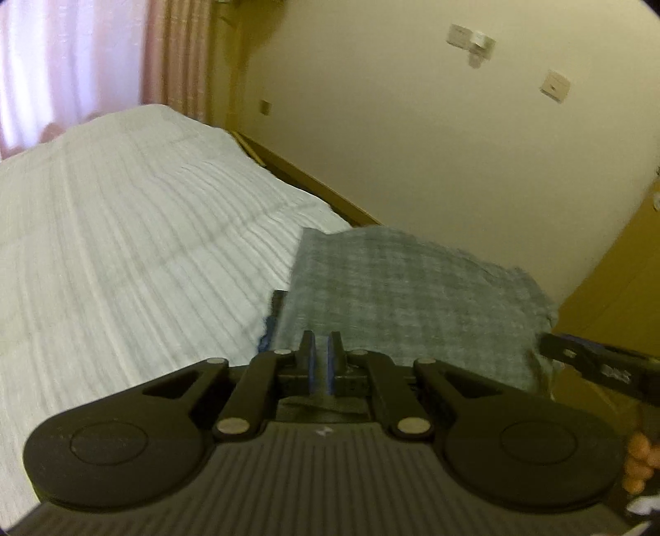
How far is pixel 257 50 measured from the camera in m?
1.42

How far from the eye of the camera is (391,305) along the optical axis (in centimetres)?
21.0

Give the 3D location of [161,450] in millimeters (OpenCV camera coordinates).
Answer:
(-33, 38, 46)

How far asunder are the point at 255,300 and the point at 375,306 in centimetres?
22.5

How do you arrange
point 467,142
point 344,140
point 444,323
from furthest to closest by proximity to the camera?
point 344,140 > point 467,142 > point 444,323

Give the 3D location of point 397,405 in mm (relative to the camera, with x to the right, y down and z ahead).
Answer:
(17, 35, 67)

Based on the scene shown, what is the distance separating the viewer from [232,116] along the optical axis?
64.28 inches

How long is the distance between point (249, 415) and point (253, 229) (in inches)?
17.71

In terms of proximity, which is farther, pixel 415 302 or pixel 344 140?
pixel 344 140

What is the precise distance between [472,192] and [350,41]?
2.766 feet

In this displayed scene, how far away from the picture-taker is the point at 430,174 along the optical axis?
3.840 feet

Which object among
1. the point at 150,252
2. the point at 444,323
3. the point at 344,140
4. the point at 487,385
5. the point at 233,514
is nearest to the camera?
the point at 233,514

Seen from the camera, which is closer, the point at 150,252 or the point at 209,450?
the point at 209,450

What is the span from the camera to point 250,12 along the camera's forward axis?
1200 mm

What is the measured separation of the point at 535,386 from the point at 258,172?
612mm

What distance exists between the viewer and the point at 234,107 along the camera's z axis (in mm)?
1611

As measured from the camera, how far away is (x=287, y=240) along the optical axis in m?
0.49

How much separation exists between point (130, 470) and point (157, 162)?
692mm

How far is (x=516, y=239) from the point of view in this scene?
40.44 inches

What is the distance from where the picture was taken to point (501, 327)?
228 millimetres

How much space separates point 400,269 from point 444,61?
106.8 centimetres

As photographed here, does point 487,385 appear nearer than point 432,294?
Yes

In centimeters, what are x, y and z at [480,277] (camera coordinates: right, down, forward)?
(15.0, 1.4, 27.3)
